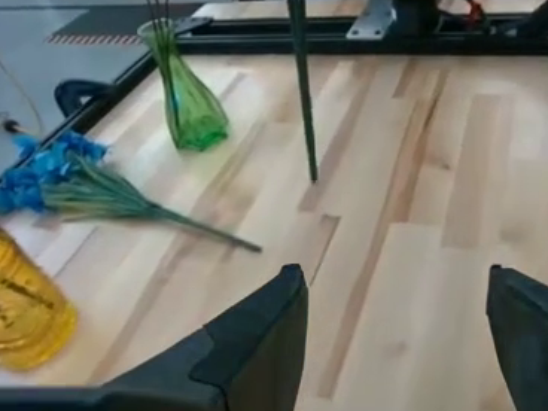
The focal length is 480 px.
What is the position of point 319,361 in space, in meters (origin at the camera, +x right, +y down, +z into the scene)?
(0.031, 0.104, 0.322)

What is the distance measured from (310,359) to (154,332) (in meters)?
0.12

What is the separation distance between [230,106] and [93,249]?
0.23m

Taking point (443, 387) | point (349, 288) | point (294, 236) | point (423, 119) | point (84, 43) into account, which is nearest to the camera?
point (443, 387)

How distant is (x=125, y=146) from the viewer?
58.5 centimetres

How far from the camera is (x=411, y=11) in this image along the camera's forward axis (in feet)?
1.84

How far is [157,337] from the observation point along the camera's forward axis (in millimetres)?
375

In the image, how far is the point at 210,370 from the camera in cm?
6.4

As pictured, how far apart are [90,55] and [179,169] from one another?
2915 millimetres

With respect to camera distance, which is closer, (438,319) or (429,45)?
(438,319)

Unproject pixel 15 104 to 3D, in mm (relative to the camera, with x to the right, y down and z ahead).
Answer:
(-1366, -542, 2844)

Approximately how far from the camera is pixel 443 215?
0.38 metres

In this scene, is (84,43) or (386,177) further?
(84,43)

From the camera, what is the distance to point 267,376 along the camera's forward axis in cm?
7.5

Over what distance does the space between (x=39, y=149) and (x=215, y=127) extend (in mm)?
184

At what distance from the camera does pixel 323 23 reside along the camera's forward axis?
66.0 centimetres

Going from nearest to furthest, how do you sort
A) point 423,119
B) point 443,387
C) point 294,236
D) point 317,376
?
point 443,387
point 317,376
point 294,236
point 423,119

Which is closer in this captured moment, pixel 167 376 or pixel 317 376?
pixel 167 376

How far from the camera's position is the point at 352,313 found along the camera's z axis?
13.39 inches

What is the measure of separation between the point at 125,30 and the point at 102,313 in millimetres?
3230

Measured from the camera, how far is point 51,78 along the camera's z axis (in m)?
3.01

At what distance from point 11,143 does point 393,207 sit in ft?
8.44

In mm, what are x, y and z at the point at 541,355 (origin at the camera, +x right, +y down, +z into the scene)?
(45, 25, 75)
